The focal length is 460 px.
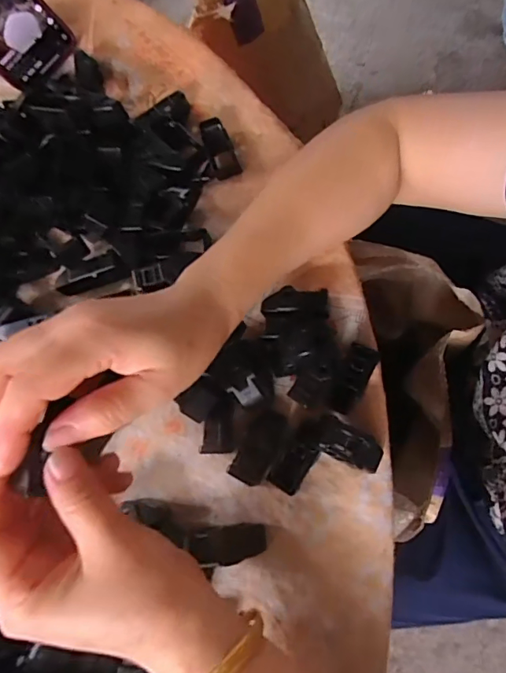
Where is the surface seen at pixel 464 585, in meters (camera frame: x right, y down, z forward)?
(0.226, 0.260, 0.475)

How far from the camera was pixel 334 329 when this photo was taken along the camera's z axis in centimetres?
34.4

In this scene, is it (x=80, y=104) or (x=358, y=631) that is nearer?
(x=358, y=631)

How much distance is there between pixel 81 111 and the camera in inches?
15.11

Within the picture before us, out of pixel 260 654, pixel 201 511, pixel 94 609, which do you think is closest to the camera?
pixel 94 609

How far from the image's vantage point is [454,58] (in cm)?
118.0

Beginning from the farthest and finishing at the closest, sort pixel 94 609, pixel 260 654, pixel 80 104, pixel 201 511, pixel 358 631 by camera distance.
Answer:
1. pixel 80 104
2. pixel 201 511
3. pixel 358 631
4. pixel 260 654
5. pixel 94 609

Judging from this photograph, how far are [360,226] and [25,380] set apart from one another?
0.788ft

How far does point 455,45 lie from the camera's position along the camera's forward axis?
123.5cm

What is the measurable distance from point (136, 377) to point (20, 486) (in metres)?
0.067

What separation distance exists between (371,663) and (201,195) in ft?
1.163

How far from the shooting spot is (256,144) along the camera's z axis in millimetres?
394

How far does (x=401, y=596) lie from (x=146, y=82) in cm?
58.6

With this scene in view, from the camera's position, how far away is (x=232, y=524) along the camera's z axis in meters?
0.332

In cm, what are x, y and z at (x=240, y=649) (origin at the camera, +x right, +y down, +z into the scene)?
(-0.2, 15.6, 25.5)

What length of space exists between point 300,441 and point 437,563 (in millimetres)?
309

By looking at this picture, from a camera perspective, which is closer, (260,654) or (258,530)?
(260,654)

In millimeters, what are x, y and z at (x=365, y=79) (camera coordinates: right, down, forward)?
(320, -728, 1206)

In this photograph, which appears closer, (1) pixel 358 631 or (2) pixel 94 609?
(2) pixel 94 609

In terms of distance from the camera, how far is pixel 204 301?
277 mm

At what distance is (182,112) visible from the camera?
40.4 cm

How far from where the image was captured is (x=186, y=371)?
26.3 centimetres

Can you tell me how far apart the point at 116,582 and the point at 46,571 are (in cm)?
3.3
